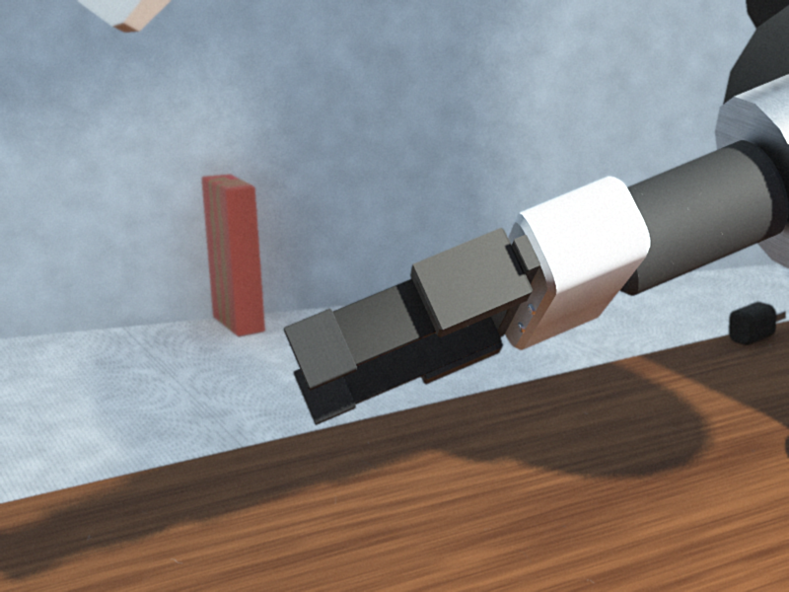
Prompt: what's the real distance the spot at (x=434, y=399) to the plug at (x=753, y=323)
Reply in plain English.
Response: Looks like 158 cm.

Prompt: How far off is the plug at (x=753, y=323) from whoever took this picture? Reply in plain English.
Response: The camera is 100 cm from the plug at (x=753, y=323).

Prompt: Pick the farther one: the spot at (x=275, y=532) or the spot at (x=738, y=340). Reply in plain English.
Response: The spot at (x=738, y=340) is further.

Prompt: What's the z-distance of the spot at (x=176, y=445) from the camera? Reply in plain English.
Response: Roughly 239 cm.

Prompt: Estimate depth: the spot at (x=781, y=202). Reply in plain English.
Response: About 57 cm.

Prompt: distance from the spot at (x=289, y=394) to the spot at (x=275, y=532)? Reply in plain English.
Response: ~187 cm

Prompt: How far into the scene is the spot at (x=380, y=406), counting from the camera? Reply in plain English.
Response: It's about 254 cm away.

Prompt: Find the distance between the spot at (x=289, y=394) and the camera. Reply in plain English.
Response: Depth: 261 cm.

